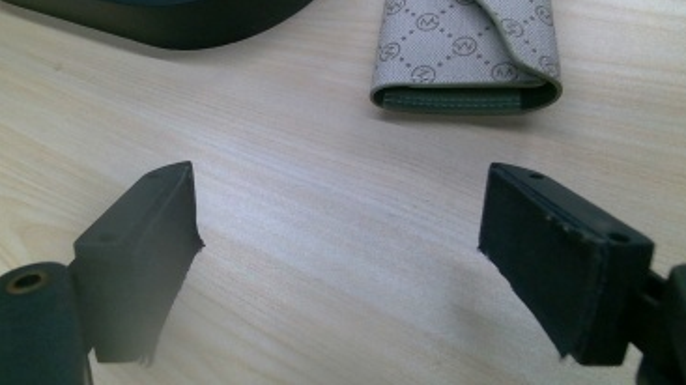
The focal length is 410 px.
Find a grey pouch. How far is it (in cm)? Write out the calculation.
Position in the image: (466, 53)
Edge pixels: (382, 25), (552, 25)
Span in pixels = 552 − 382 = 170 px
Real span ≈ 6.1 cm
Distance from the camera = focal length × real span / span in pixels = 410 × 6.1 / 170 = 14.7 cm
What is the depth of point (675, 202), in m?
0.13
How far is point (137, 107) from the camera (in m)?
0.20
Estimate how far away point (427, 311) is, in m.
0.13
